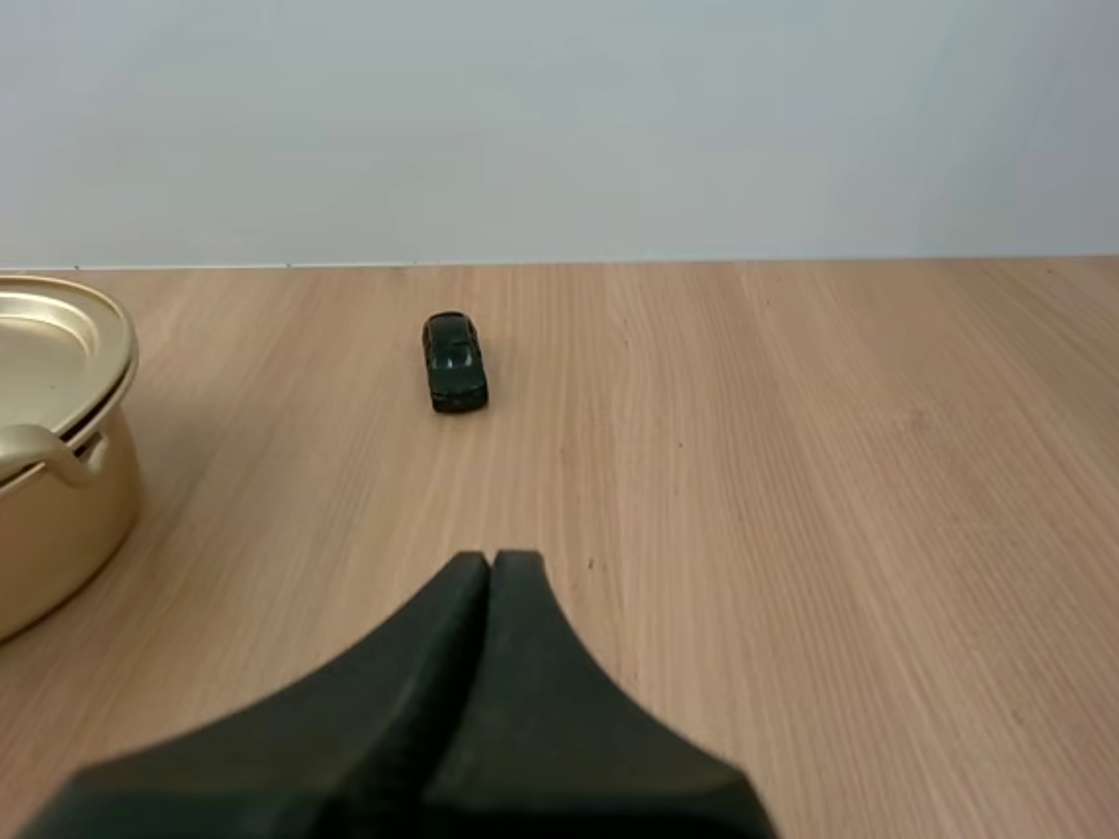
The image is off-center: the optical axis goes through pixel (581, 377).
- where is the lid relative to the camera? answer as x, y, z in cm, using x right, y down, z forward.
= (-20.8, -1.2, 28.8)
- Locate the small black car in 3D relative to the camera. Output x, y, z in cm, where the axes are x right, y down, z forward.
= (-6.2, -1.3, 36.7)
